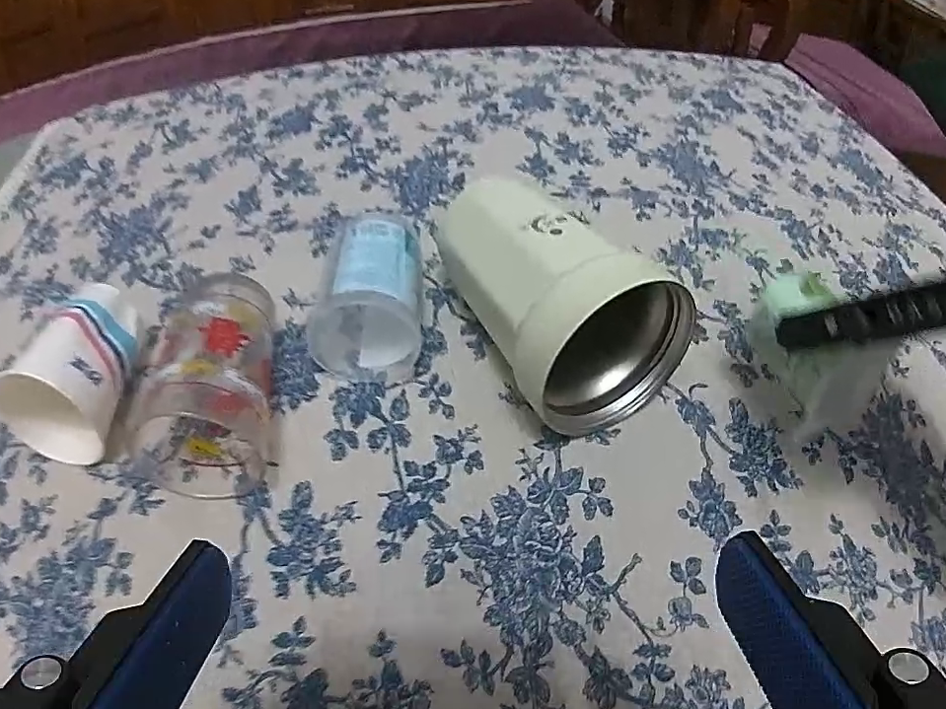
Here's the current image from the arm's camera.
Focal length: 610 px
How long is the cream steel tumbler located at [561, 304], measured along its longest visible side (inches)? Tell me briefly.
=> 5.9 inches or so.
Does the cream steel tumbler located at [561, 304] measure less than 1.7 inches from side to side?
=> no
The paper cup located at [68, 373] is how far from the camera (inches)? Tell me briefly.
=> Approximately 9.9 inches.
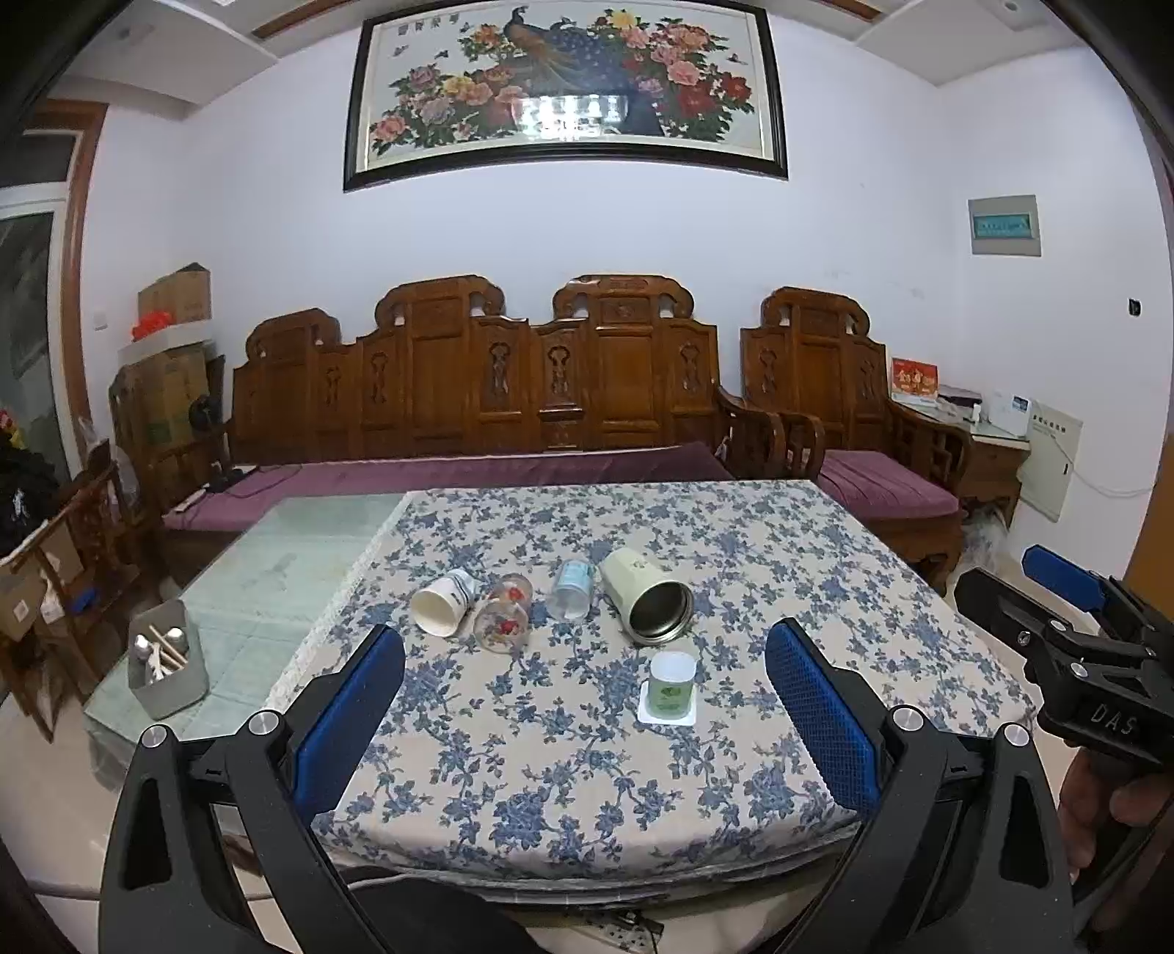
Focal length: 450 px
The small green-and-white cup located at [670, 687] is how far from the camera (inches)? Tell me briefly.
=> Approximately 16.3 inches.
